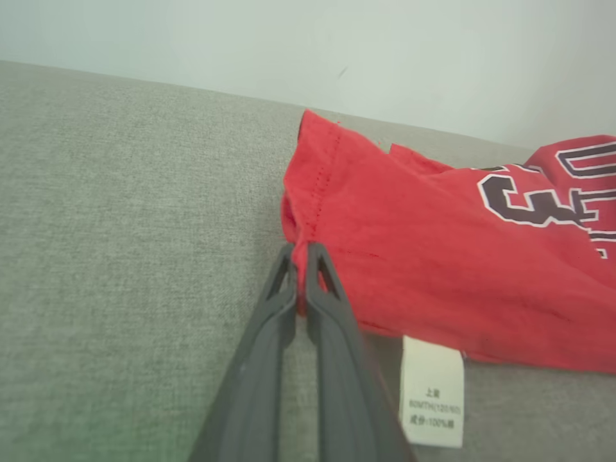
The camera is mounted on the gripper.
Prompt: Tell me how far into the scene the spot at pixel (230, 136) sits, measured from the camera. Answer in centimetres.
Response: Roughly 21.7 cm from the viewpoint.

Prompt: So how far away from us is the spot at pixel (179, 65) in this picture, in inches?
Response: It's about 16.5 in away.

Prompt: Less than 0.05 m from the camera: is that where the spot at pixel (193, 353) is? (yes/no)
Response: No

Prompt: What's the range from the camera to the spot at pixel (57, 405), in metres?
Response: 0.083 m, roughly.

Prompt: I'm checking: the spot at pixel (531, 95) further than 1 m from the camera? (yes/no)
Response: No

